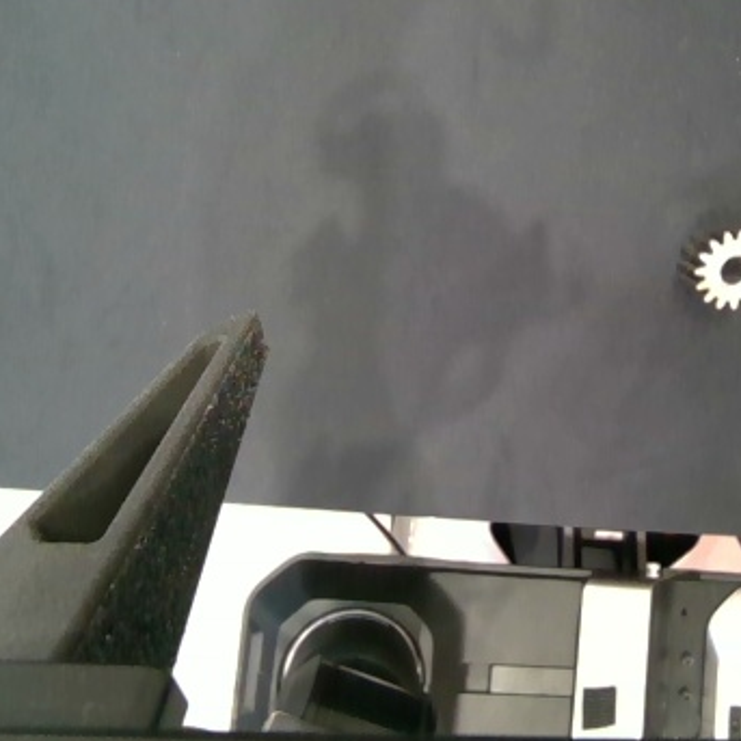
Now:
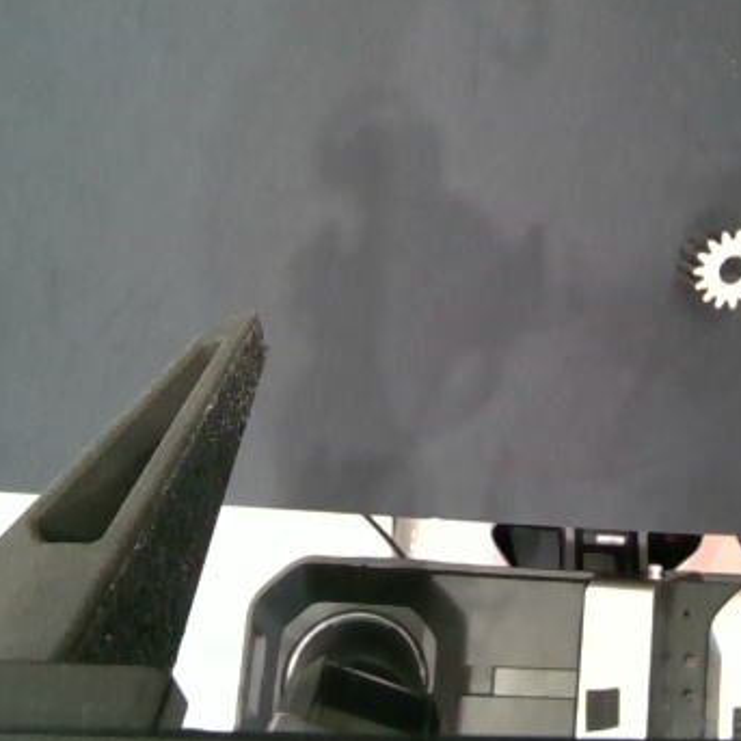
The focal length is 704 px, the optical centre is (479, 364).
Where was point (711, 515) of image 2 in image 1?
[712, 514]
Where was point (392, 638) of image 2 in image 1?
[389, 635]
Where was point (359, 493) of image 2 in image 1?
[358, 490]
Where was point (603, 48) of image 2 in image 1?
[607, 45]
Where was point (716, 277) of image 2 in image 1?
[717, 277]
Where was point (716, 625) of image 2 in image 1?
[713, 624]
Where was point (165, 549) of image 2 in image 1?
on the gripper
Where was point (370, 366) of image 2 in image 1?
[369, 363]
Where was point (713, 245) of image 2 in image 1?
[715, 245]
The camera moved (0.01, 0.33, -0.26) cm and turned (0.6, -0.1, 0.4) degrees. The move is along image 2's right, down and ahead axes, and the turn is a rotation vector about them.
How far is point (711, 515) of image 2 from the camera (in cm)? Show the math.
Same point in image 1: (712, 514)
Lens distortion: small
With the camera's turn undone = (712, 514) rotated by (-0.6, 0.1, -0.4) degrees = (715, 520)
Shift in y = 520 - 515 = 5 px, too small to triangulate
Depth by eye ≈ 44.5 cm
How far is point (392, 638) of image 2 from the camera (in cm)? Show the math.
Same point in image 1: (389, 635)
Lens distortion: small
With the camera's turn undone = (389, 635) rotated by (-0.6, 0.1, -0.4) degrees = (392, 644)
Shift in y = 644 - 638 = 6 px, too small to triangulate
Depth by eye ≈ 44.9 cm
